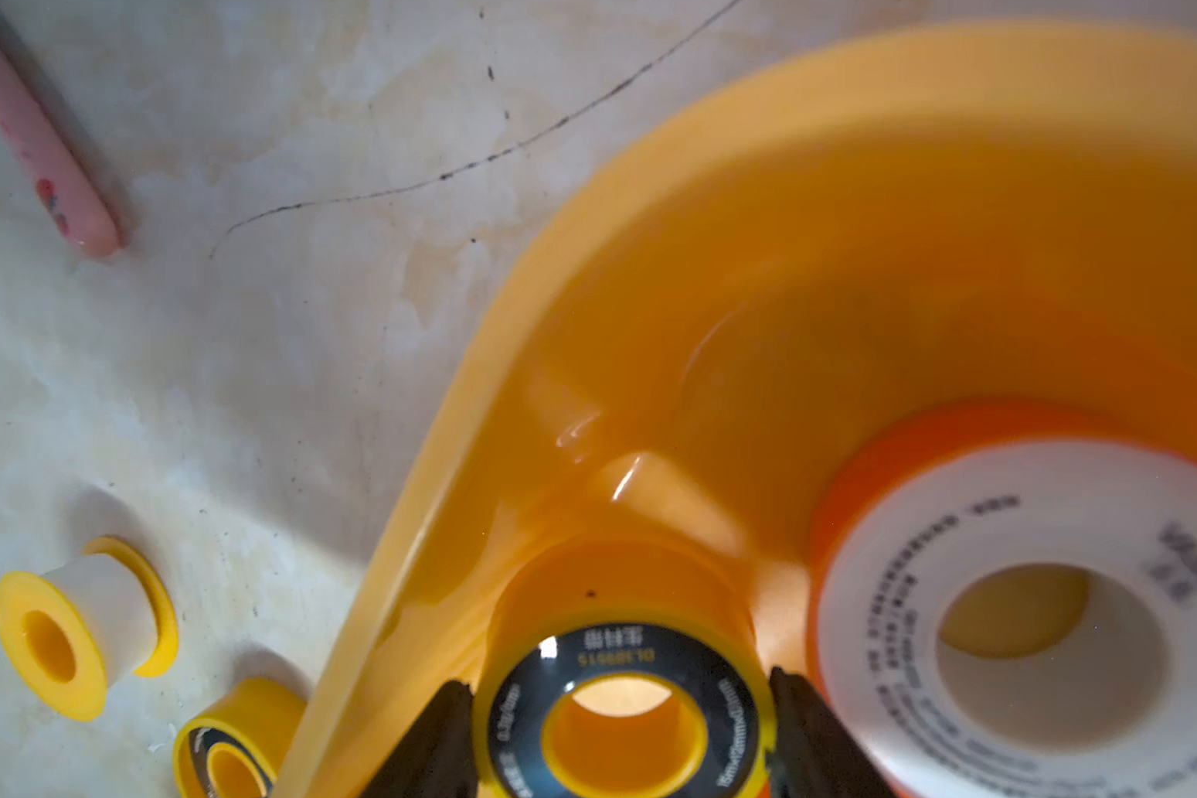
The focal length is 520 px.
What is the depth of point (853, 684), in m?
0.094
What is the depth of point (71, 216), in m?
0.158
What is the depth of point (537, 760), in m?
0.089
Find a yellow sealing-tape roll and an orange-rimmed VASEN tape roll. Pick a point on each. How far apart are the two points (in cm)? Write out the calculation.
Yellow sealing-tape roll: at (618, 616), depth ≈ 8.1 cm
Orange-rimmed VASEN tape roll: at (1093, 636), depth ≈ 9.5 cm
Difference across the image ≈ 8.7 cm
Depth difference = 9.5 − 8.1 = 1.4 cm
Distance = √(difference across the image² + depth difference²) = √(8.7² + 1.4²) = 8.8 cm
